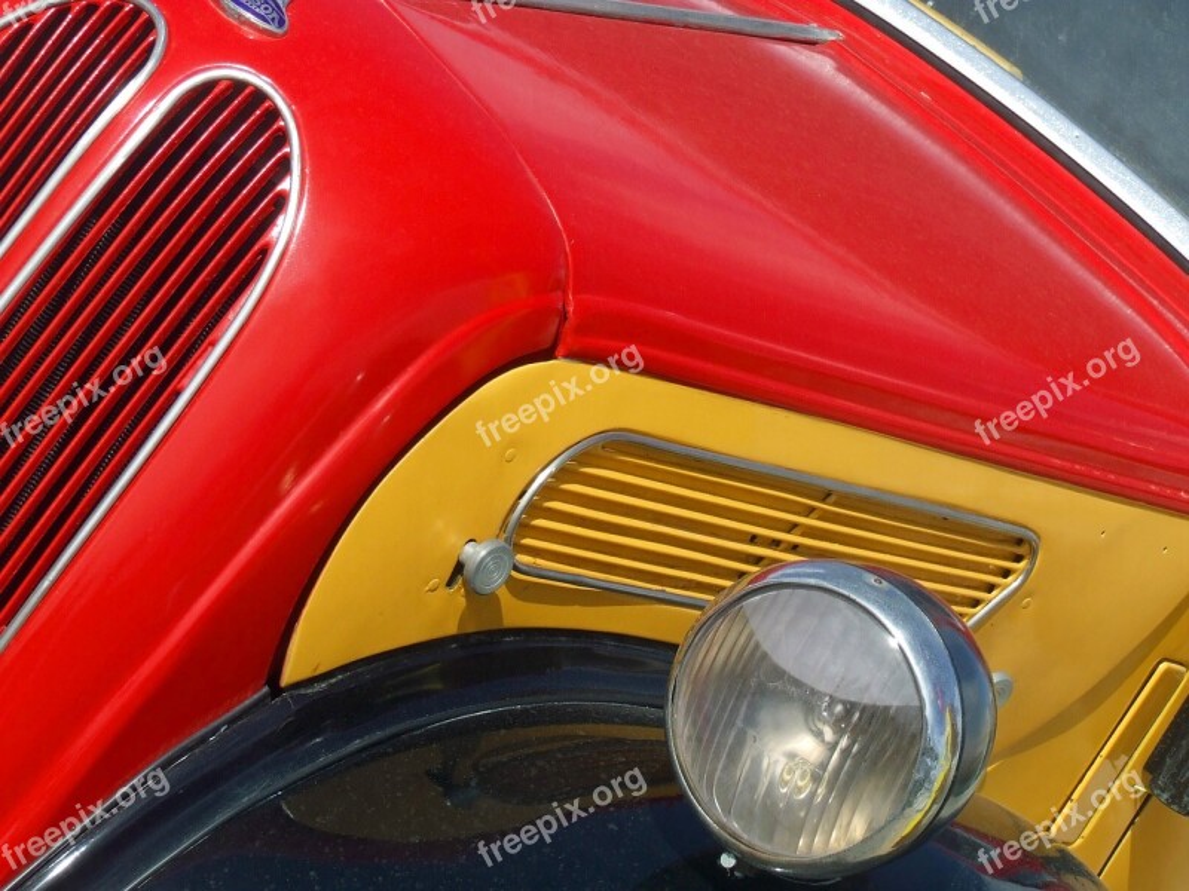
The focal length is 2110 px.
the chrome headlight rim camera distance: 4 feet.
real distance the chrome vent surround at pixel x=740, y=526 to the headlight glass lens at pixel x=797, y=723: 1 foot.
camera range to the headlight glass lens: 4 feet.
